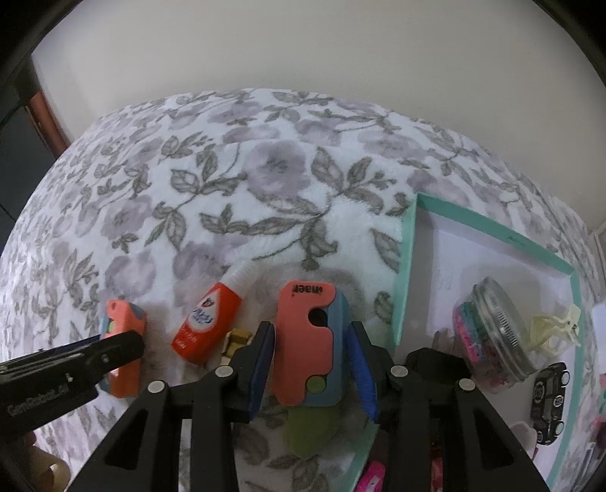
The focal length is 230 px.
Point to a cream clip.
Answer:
(555, 333)

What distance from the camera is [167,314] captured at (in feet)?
0.47

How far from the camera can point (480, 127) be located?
0.758 ft

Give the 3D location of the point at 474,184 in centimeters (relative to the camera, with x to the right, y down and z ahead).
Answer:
(18.8, -9.3, 20.1)

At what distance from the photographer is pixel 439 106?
239 mm

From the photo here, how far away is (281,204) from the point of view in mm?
183

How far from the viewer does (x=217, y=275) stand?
15.7 cm

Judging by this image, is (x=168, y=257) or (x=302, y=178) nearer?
(x=168, y=257)

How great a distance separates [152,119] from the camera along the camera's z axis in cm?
28.3

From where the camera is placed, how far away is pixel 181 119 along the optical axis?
26.6cm

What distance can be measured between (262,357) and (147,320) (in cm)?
11.1

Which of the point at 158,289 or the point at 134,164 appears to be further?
the point at 134,164

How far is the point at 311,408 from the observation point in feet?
0.34

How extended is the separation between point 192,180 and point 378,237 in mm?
183

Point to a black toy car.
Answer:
(549, 403)

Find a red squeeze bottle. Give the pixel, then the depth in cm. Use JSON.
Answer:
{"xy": [208, 326], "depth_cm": 12.3}

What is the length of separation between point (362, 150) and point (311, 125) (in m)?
0.07

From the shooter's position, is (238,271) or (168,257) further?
(168,257)

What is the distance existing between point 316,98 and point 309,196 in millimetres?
203

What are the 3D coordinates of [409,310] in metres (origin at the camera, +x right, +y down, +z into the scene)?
(0.068, 0.029, 0.143)

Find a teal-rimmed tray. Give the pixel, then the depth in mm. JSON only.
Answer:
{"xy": [407, 273], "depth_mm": 123}
